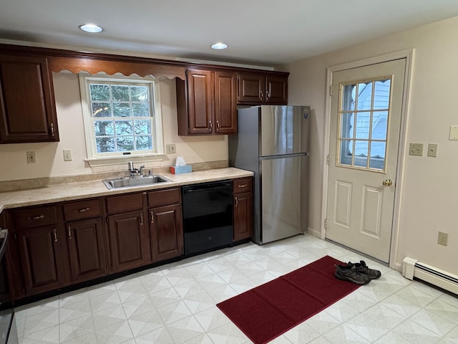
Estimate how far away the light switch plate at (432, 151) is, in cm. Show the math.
Opposite edges: (432, 143), (432, 157)
Actual span ≈ 11.8 cm
Span in pixels = 157 - 143 = 14 px
Focal length ≈ 280 px
Depth = focal length · actual span / span in pixels = 280 · 11.8 / 14 = 236.0 cm
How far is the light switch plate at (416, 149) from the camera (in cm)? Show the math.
Opposite edges: (409, 149), (423, 149)
Actual span ≈ 12.6 cm
Span in pixels = 423 - 409 = 14 px
Depth = focal length · actual span / span in pixels = 280 · 12.6 / 14 = 252.0 cm
